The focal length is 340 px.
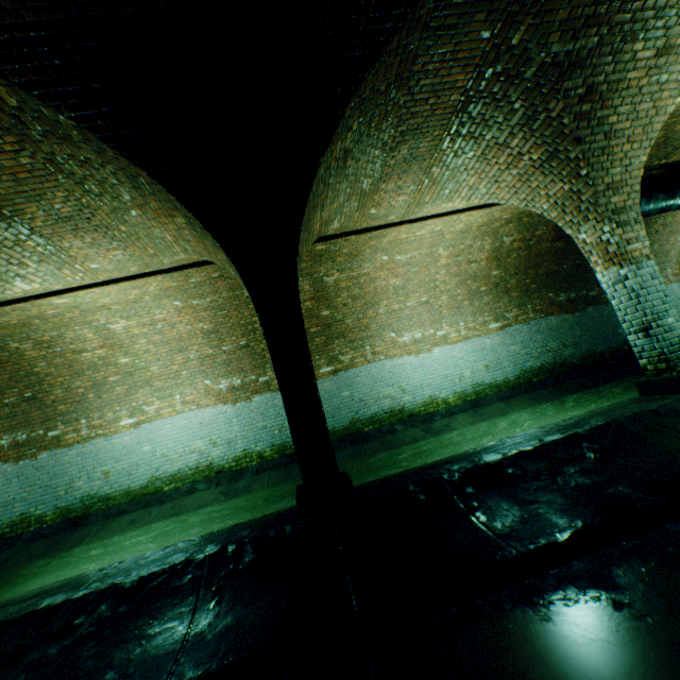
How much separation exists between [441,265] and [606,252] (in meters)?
4.41

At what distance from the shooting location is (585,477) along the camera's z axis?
3.30 metres

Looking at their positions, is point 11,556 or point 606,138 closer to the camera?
point 606,138

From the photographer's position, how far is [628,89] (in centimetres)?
435

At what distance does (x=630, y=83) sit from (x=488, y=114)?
1.71m

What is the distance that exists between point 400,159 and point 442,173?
0.97 metres

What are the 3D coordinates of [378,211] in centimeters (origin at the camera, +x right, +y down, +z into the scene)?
(75, -248, 658)

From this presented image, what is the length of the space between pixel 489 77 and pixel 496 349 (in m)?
7.02

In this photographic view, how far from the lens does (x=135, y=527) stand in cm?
721

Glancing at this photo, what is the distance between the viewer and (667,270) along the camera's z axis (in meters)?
10.7

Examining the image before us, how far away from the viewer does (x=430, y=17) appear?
10.9 ft

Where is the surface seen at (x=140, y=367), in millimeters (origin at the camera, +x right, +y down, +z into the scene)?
(-4875, 663, 8320)

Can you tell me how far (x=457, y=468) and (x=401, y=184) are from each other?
15.2 feet

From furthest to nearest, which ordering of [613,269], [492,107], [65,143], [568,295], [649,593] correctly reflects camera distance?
[568,295] → [613,269] → [492,107] → [65,143] → [649,593]

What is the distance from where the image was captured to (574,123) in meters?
4.40

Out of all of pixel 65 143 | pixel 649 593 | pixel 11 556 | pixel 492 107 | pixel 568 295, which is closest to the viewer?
pixel 649 593

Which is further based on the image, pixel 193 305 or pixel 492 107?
pixel 193 305

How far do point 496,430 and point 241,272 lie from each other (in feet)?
21.6

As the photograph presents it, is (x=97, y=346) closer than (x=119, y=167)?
No

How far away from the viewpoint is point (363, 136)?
4.37 metres

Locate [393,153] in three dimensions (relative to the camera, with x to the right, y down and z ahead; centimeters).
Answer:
(80, -279, 508)

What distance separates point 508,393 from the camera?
9297 millimetres

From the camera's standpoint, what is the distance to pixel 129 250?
5605 mm
